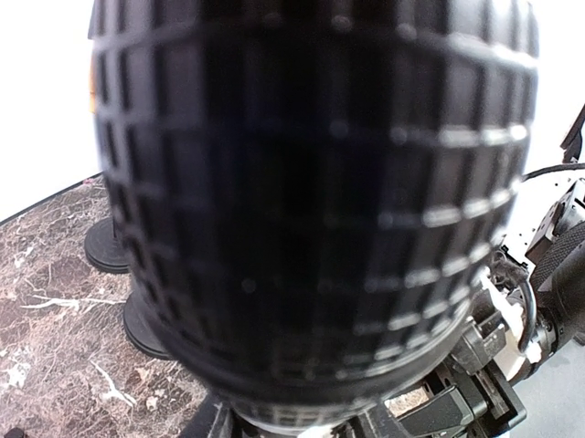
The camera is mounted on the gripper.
distance from camera to the surface at [42, 60]?
Around 0.325m.

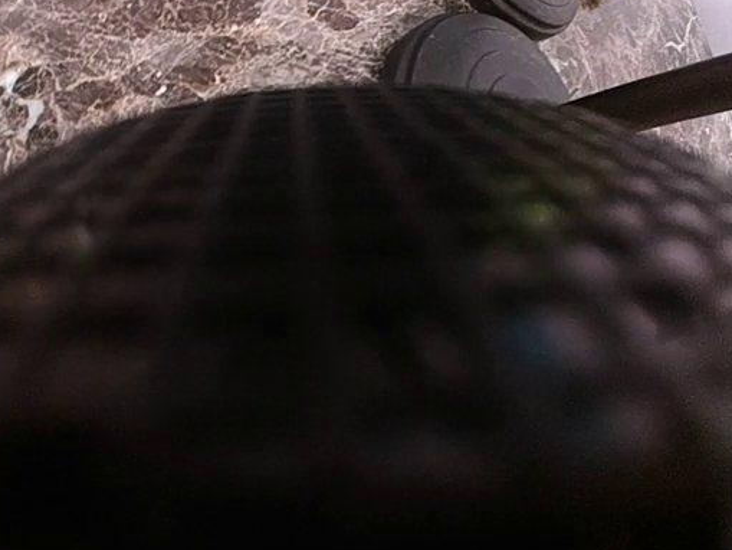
distance from camera to the surface at [673, 45]?
Around 0.361m.

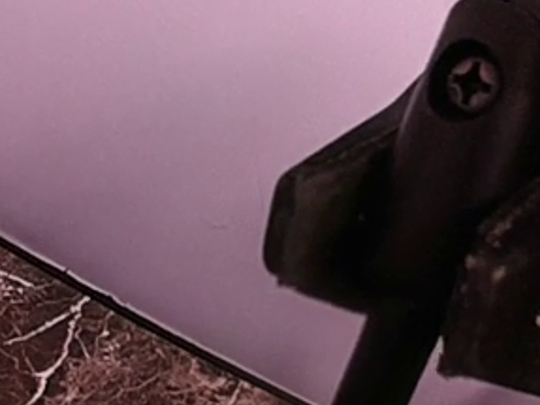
distance from camera to the surface at [108, 262]?
Around 0.696m.

